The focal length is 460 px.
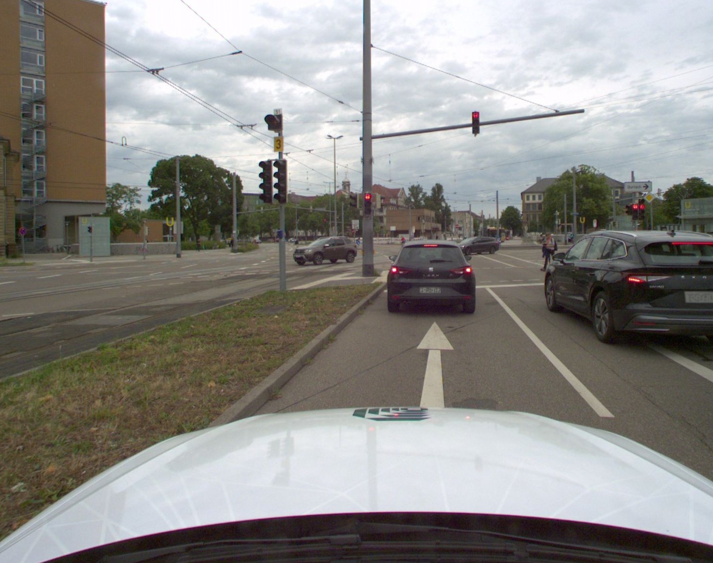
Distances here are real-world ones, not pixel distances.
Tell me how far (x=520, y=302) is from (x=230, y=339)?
660 cm

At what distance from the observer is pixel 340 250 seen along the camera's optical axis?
94.1ft

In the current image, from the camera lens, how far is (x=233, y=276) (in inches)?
774

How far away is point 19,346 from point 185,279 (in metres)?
12.3

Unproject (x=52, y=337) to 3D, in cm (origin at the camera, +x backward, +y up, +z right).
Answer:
(-779, -85, -481)

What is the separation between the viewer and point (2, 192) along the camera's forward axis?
45.2 metres

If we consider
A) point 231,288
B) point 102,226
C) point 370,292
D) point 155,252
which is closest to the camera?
point 370,292

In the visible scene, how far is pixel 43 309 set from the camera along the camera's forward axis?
36.6 feet

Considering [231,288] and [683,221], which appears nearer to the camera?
[231,288]

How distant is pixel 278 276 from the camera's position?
63.1 feet

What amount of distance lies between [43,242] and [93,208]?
8.38 m

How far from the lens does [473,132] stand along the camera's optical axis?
16.5m

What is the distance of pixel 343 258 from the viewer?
98.4ft

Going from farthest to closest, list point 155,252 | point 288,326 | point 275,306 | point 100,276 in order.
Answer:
point 155,252 > point 100,276 > point 275,306 > point 288,326

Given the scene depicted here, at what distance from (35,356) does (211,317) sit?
275 centimetres

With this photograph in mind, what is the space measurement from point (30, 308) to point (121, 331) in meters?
4.91

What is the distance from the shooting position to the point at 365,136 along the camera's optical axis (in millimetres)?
17152

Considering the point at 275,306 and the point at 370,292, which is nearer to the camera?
the point at 275,306

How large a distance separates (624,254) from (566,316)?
2.65 metres

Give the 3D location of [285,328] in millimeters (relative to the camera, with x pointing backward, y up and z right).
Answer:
(-7159, -680, -1048)

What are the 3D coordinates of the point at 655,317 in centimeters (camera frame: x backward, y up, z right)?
(-558, -45, 375)

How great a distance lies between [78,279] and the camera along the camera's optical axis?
20.5m

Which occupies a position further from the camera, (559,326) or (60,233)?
(60,233)
